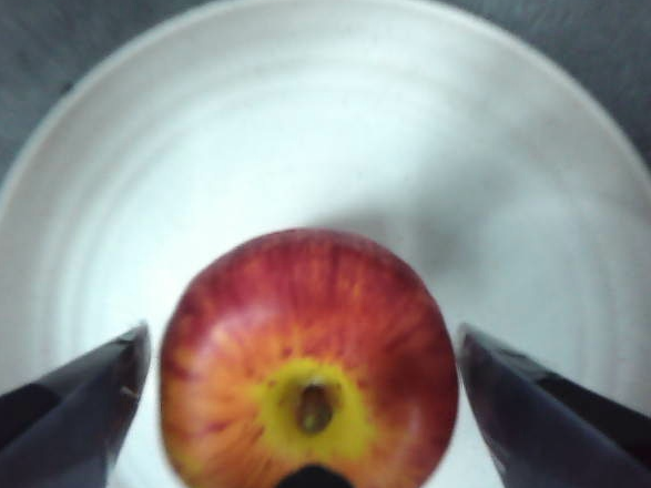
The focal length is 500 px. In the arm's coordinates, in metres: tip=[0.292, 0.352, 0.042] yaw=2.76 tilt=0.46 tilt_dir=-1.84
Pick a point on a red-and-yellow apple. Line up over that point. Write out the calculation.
Red-and-yellow apple: pixel (308, 365)
Spot straight below the gripper: (305, 337)
Offset right in the picture ≈ 0.002 m
Offset up in the picture ≈ -0.001 m
Picture right, in the arm's axes = (cos(yaw), sin(yaw)) = (cos(2.76), sin(2.76)) = (-0.928, 0.372)
Picture up, in the arm's axes = (-sin(yaw), cos(yaw)) = (-0.372, -0.928)
Move = offset right · picture right + offset up · picture up = 0.002 · (-0.928, 0.372) + (-0.001) · (-0.372, -0.928) = (-0.001, 0.002) m
Target = tip + move = (0.292, 0.352) + (-0.001, 0.002) = (0.291, 0.354) m
Length of the move = √((-0.001)² + 0.002²) = 0.002 m
Lined up to begin with (within 0.02 m)? 0.002 < 0.02, so yes
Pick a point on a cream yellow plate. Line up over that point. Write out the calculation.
Cream yellow plate: pixel (276, 111)
Spot straight below the gripper: (305, 337)
Offset right in the picture ≈ -0.011 m
Offset up in the picture ≈ 0.067 m
Picture right, in the arm's axes = (cos(yaw), sin(yaw)) = (cos(2.76), sin(2.76)) = (-0.928, 0.372)
Picture up, in the arm's axes = (-sin(yaw), cos(yaw)) = (-0.372, -0.928)
Move = offset right · picture right + offset up · picture up = -0.011 · (-0.928, 0.372) + 0.067 · (-0.372, -0.928) = (-0.015, -0.066) m
Target = tip + move = (0.292, 0.352) + (-0.015, -0.066) = (0.277, 0.286) m
Length of the move = √((-0.015)² + (-0.066)²) = 0.068 m
Lined up to begin with (within 0.02 m)? 0.068 ≥ 0.02, so no
